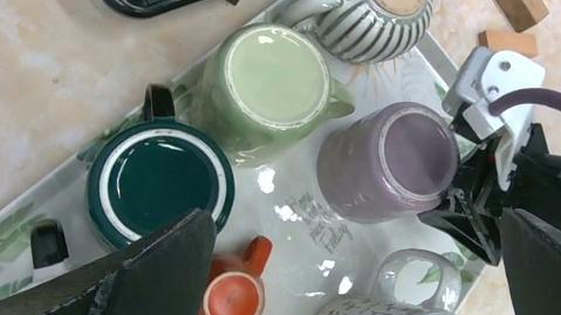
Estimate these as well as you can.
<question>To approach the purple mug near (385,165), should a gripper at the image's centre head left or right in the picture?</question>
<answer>Right</answer>
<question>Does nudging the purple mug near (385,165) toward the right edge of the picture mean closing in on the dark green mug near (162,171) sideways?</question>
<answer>No</answer>
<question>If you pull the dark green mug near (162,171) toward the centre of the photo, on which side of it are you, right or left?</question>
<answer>Right</answer>
